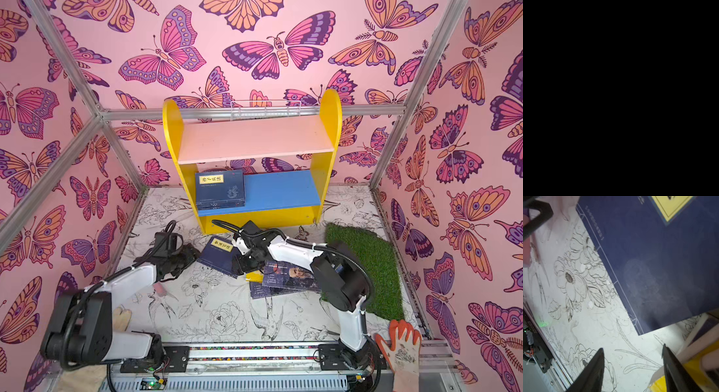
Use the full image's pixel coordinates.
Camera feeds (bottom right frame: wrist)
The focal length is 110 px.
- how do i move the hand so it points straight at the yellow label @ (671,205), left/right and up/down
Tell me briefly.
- That's 1.3 inches right and 4.2 inches up.
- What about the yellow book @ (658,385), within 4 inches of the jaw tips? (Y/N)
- Y.
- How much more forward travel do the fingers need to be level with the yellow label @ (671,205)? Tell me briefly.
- Roughly 2.0 inches.
